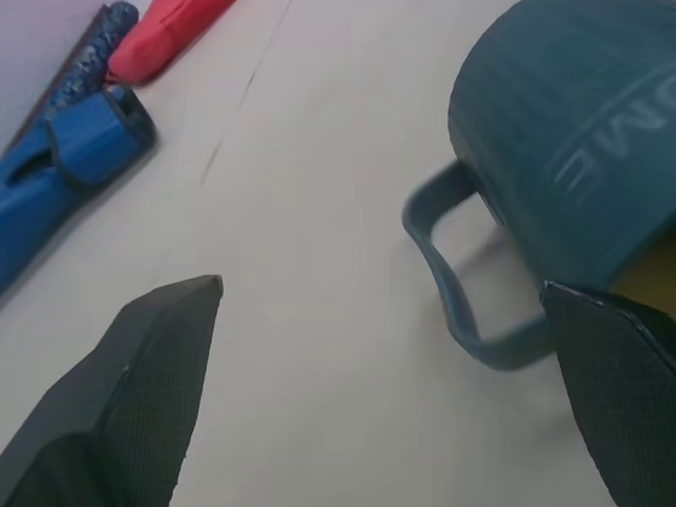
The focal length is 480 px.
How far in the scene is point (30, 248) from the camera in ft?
1.407

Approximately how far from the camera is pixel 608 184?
97 millimetres

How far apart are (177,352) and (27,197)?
417mm

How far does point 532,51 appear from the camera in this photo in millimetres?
129

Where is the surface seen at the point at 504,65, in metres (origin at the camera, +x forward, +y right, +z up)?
(0.137, 0.048, 0.054)

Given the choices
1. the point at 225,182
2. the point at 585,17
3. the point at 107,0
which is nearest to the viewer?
the point at 585,17

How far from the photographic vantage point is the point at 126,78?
23.11 inches

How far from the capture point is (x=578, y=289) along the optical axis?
0.090 metres

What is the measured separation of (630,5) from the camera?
0.118m

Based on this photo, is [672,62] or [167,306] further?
[672,62]

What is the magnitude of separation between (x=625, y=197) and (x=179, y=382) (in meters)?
0.090

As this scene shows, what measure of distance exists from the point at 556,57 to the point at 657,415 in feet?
0.303

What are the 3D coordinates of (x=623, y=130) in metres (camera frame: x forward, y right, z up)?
(0.098, 0.060, 0.026)

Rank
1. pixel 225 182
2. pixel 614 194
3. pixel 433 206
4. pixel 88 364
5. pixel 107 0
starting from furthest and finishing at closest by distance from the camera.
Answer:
pixel 107 0 → pixel 225 182 → pixel 433 206 → pixel 614 194 → pixel 88 364

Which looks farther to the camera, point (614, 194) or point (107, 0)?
point (107, 0)

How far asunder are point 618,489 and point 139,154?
444 mm

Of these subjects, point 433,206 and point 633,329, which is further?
point 433,206

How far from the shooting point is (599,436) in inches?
3.08

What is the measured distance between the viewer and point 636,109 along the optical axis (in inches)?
3.84

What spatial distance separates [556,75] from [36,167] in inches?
18.41

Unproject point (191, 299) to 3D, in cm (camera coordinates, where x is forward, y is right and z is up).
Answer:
(8.3, -2.5, -0.8)

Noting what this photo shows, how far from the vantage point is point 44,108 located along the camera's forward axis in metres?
0.577

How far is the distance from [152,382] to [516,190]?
99 millimetres
